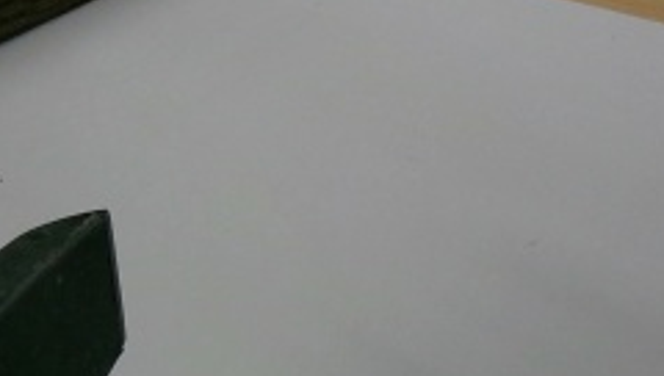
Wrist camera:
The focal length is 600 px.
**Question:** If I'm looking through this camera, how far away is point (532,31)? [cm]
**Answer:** 38.6 cm

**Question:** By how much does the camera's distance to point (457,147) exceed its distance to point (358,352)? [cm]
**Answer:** 8.2 cm

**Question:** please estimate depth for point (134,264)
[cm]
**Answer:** 27.2 cm

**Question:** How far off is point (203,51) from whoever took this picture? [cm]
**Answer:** 40.8 cm

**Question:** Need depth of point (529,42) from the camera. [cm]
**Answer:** 37.7 cm

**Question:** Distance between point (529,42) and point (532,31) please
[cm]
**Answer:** 1.4 cm

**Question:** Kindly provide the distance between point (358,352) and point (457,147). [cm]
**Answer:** 12.9 cm

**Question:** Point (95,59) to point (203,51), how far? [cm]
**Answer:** 7.4 cm

